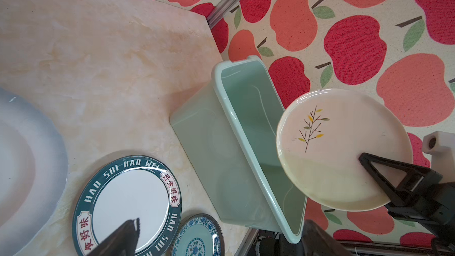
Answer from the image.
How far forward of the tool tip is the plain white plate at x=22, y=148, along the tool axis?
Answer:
12.5 centimeters
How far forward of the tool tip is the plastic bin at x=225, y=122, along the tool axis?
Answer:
22.9 centimeters
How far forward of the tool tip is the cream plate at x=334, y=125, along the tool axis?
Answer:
23.0 centimeters
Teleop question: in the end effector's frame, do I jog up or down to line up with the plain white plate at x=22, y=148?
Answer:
down
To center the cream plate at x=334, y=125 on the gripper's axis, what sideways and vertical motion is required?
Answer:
21.6 centimeters right / 5.0 centimeters down
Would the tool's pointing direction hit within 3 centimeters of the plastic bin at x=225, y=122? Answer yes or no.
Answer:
no
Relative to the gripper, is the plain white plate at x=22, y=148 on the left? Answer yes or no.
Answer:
yes
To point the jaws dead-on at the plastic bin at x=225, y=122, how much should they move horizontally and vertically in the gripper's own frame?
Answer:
1.1 centimeters right / 4.3 centimeters down
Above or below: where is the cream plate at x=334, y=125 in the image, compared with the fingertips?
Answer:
above
